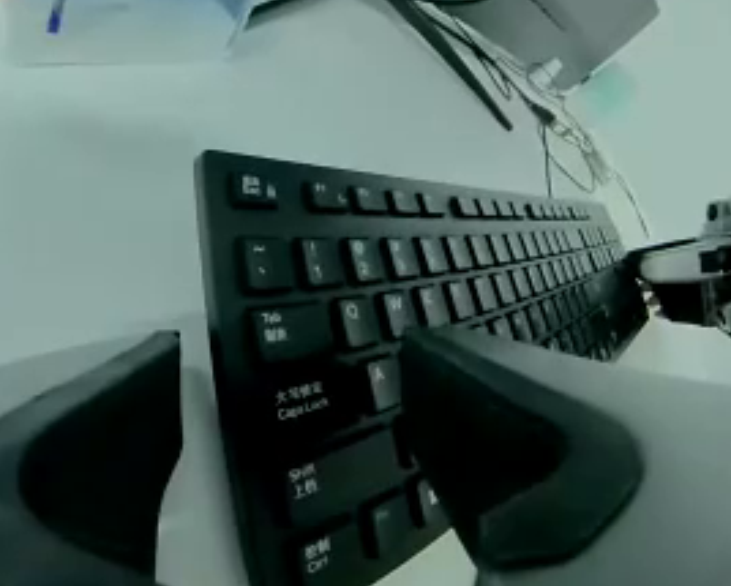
real distance the point at (47, 25) to the point at (88, 309) ... 0.09 m
camera depth of the point at (276, 276) ... 0.11 m
the point at (88, 309) depth ... 0.10 m
direct distance the point at (225, 31)–the point at (9, 233) ... 0.12 m
point-to-point distance the point at (276, 276)–the point at (612, 55) ... 0.83 m
farther of the point at (225, 31) and the point at (47, 25) ... The point at (225, 31)
